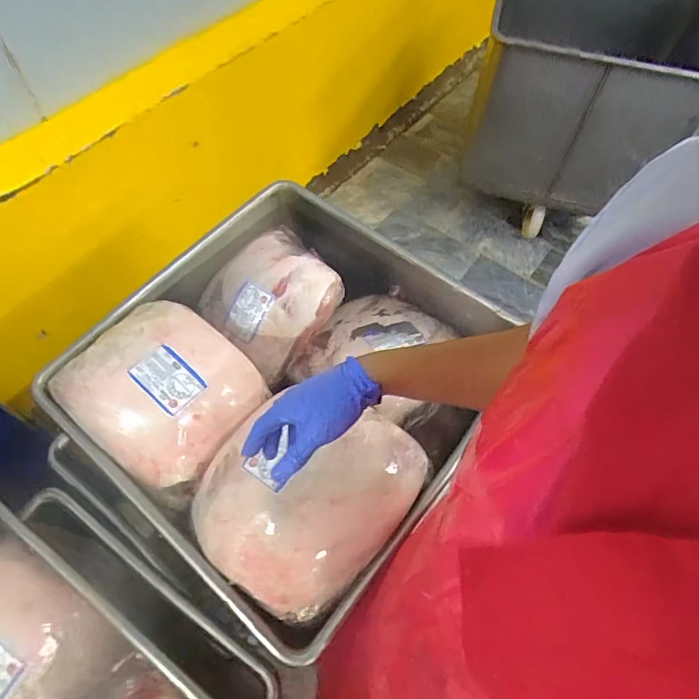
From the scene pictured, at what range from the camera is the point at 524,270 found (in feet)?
5.665

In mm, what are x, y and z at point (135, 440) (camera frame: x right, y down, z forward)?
(-330, 141, 738)

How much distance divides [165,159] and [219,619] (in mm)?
1115

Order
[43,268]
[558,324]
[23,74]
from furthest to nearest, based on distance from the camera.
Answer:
[43,268] → [23,74] → [558,324]

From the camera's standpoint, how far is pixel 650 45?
152.7cm

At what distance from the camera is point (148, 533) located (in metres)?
0.723

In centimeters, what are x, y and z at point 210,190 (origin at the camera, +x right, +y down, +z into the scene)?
(-46.1, -52.5, 158.7)

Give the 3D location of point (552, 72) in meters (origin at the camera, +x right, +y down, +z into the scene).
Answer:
(0.505, -0.689, 1.193)

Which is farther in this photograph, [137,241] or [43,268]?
[137,241]

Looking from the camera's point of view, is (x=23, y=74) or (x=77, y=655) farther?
(x=23, y=74)

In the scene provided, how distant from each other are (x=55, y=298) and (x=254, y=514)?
37.60 inches

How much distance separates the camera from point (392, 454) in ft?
2.288

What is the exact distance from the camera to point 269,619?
66.7cm

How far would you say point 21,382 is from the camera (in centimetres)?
131.6

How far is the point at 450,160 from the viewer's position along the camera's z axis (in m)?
1.945

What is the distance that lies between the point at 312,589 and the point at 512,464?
0.481 m

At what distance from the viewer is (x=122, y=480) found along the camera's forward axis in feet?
2.432

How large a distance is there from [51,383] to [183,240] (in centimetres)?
91.9

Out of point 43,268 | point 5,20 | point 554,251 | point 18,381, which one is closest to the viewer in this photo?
point 5,20

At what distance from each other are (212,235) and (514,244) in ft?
3.936

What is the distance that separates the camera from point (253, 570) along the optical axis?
0.653 metres

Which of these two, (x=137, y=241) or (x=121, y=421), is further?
(x=137, y=241)

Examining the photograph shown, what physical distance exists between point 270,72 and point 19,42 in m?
0.742
